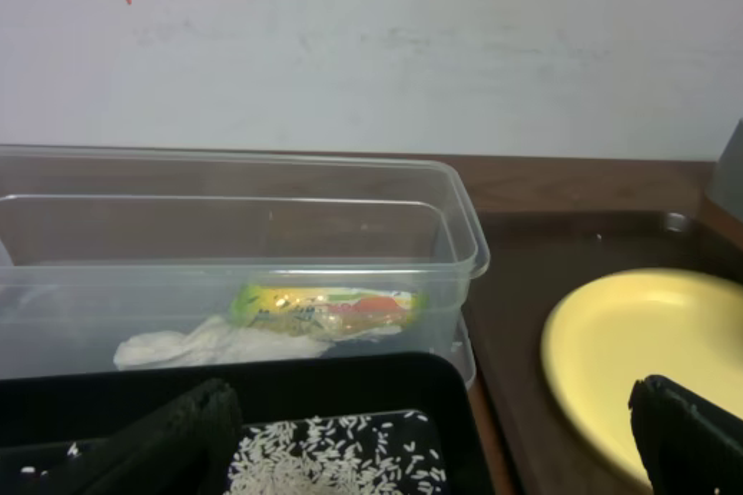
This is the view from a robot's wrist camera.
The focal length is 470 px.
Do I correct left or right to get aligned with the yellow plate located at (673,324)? right
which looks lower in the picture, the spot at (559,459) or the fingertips the spot at (559,459)
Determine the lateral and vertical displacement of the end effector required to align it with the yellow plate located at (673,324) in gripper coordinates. right: 7.4 inches / down: 5.8 inches
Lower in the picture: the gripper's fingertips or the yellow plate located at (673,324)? the gripper's fingertips
